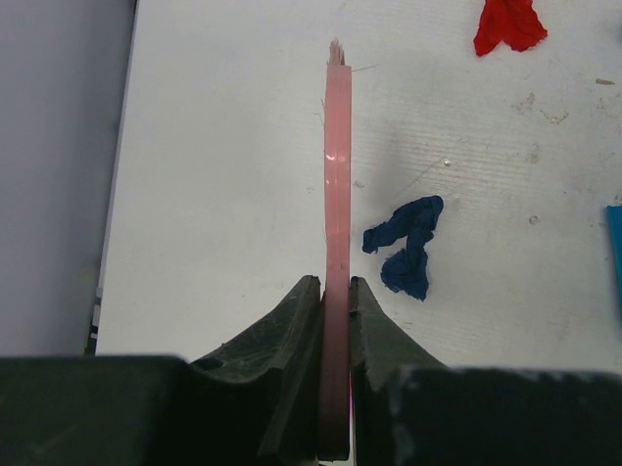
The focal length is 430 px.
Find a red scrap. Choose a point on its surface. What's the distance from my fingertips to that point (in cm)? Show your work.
Where the fingertips would meet: at (335, 284), depth ≈ 14.9 cm
Red scrap: at (509, 22), depth ≈ 30.9 cm
Ahead = object depth − fingertip depth = 30.9 − 14.9 = 16.0 cm
Right of the fingertips ≈ 12.2 cm
Down from the fingertips ≈ -17.4 cm
Straight-line distance = √(ahead² + right² + down²) = √(16.0² + 12.2² + (-17.4)²) = 26.6 cm
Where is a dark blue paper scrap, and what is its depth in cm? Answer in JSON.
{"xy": [408, 247], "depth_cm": 33.1}
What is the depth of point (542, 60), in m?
0.311
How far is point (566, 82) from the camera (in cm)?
30.8
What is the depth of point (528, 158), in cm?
31.7
